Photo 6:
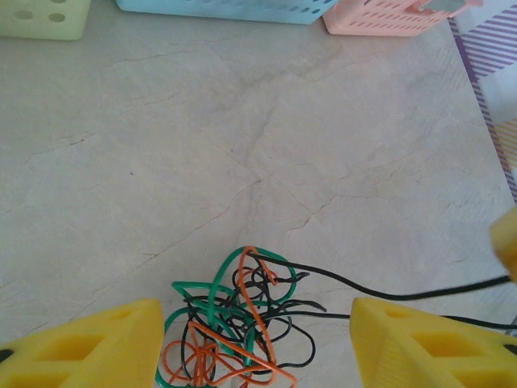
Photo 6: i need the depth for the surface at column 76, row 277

The camera is 16.8 centimetres from the surface at column 76, row 277.

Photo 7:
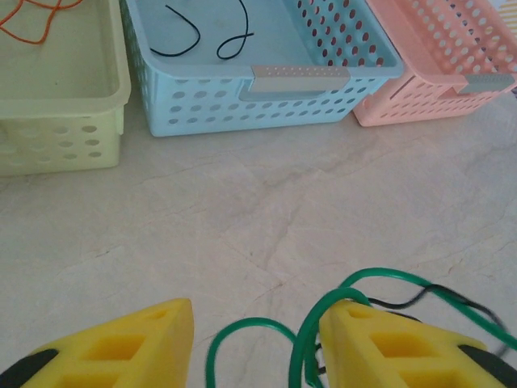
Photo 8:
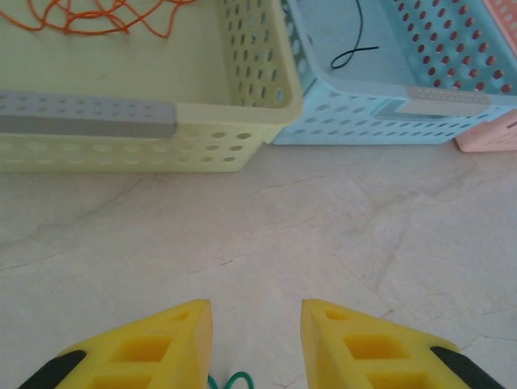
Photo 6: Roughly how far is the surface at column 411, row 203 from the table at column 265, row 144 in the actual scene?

Estimated: 19.7 centimetres.

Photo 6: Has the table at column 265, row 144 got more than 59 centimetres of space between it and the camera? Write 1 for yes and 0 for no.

0

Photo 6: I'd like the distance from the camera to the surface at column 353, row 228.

29.1 centimetres or so.

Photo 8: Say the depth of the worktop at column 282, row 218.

I'd estimate 22.9 centimetres.

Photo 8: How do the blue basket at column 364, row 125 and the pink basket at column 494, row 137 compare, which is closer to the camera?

The closer one is the blue basket.

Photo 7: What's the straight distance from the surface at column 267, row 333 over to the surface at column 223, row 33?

I'd say 28.6 centimetres.

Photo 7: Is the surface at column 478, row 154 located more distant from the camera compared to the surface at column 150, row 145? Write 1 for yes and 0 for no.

1

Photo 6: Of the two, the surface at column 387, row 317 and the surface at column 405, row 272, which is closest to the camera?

The surface at column 387, row 317 is nearer the lens.

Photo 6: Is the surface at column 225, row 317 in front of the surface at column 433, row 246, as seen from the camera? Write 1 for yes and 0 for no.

1

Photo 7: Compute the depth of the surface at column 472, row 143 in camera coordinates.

Close to 39.2 centimetres.

